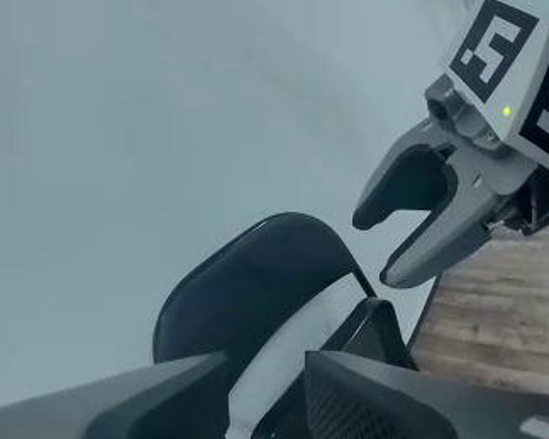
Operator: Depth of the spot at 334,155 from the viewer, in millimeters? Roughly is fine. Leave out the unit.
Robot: 654
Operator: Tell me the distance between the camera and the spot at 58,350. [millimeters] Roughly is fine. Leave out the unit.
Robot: 257
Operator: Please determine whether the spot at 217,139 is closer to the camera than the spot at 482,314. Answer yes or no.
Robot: yes
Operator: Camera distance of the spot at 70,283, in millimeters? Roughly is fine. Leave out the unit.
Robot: 282
